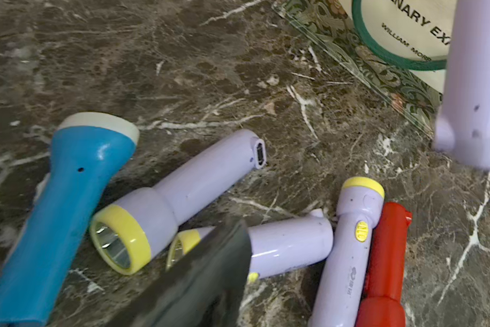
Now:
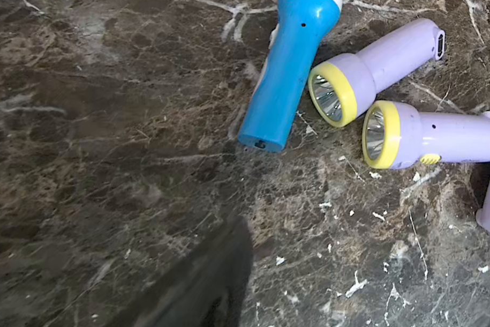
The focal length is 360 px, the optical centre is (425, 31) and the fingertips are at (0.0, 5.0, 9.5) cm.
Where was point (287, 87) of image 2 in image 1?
[53, 247]
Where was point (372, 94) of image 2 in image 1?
[172, 227]
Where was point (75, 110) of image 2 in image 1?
out of view
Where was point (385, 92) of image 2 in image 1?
[196, 218]
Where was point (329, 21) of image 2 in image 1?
[119, 157]
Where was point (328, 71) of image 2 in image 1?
[112, 216]
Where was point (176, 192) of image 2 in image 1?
out of view
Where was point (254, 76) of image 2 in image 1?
[13, 242]
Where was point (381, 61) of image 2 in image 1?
[185, 188]
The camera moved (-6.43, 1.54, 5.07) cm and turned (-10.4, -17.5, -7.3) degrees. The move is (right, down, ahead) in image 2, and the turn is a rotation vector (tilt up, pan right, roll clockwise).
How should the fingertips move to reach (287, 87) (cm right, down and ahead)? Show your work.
Match in image 1: (53, 247)
Lens distortion: small
Without the rotation = (53, 247) rotated by (10.4, 17.5, 7.3) degrees = (232, 103)
Disparity in x = 232 − 287 = -55 px
Pixels from centre = 232 − 425 = -193 px
Depth = (focal length × move right − pixels from centre × move ahead) ÷ disparity = (360 × (-6.43) − (-193) × 5.07) ÷ (-55) = (-2314.8 − (-978.51)) ÷ (-55) = -1336.29 ÷ (-55) = 24.3 cm
Right of the camera ≈ -9.3 cm
Down from the camera ≈ 3.5 cm
Offset = (right, down, depth) − fingertips = (-9.3, 3.5, 24.3) − (0.0, 5.0, 9.5) = (-9.3, -1.5, 14.8) cm
Is that point where the fingertips would close? no
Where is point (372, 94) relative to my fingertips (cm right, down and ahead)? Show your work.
Match in image 1: (172, 227)
Lens distortion: small
Without the rotation = (172, 227) rotated by (10.4, 17.5, 7.3) degrees = (307, 108)
Disparity in x = 307 − 372 = -65 px
Pixels from centre = 307 − 425 = -118 px
Depth = (focal length × move right − pixels from centre × move ahead) ÷ disparity = (360 × (-6.43) − (-118) × 5.07) ÷ (-65) = (-2314.8 − (-598.26)) ÷ (-65) = -1716.54 ÷ (-65) = 26.4 cm
Right of the camera ≈ -3.9 cm
Down from the camera ≈ 4.3 cm
Offset = (right, down, depth) − fingertips = (-3.9, 4.3, 26.4) − (0.0, 5.0, 9.5) = (-3.9, -0.7, 16.9) cm
Is that point where the fingertips would close? no
